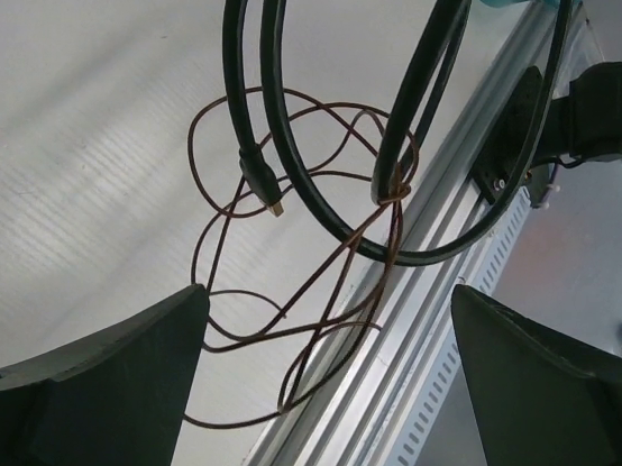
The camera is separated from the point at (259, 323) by thirty-one centimetres.
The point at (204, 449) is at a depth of twenty-nine centimetres.
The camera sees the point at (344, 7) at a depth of thirty-seven centimetres.
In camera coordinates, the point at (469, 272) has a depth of forty-seven centimetres.
